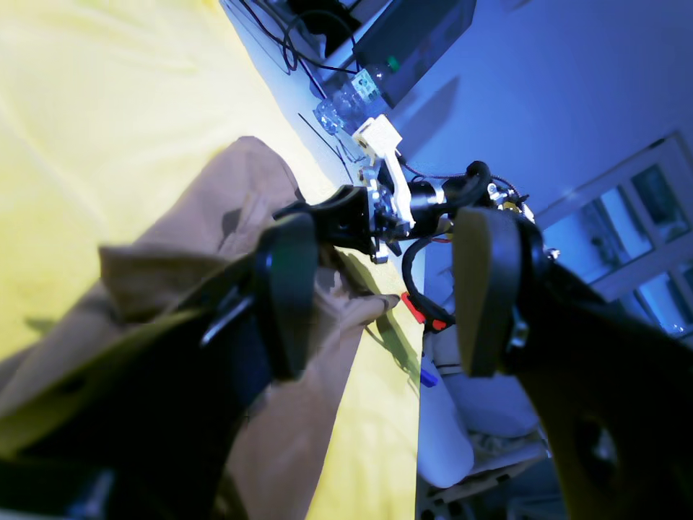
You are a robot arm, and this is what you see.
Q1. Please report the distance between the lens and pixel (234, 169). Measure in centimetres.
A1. 35.1 centimetres

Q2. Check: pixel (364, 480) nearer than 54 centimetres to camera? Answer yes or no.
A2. yes

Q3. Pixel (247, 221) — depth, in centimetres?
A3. 31.5 centimetres

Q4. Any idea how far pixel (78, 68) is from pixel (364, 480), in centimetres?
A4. 32.5 centimetres

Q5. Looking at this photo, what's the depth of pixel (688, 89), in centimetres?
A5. 168.6 centimetres

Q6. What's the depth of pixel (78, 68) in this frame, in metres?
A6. 0.266 metres

